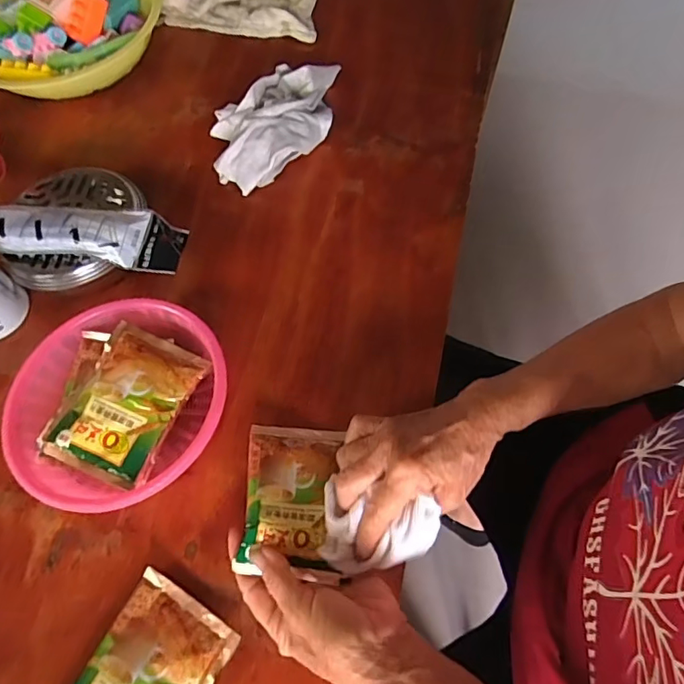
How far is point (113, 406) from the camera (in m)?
0.399
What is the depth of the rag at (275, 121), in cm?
59.3
